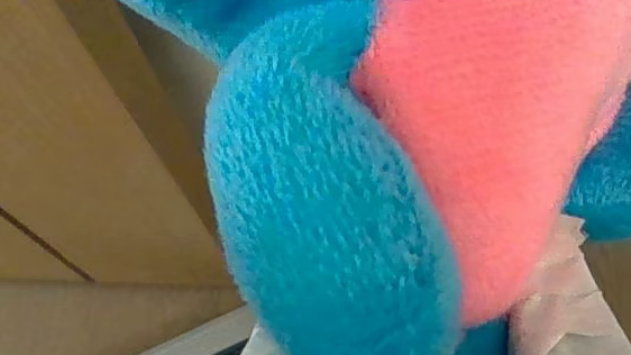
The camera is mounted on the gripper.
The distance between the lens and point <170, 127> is 47.2 cm.
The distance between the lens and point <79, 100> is 40.8 cm.
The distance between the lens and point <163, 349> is 65.0 cm.
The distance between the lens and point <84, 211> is 55.1 cm.
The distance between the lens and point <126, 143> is 44.7 cm.
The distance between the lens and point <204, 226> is 56.4 cm.
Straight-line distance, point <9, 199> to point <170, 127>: 15.6 cm.
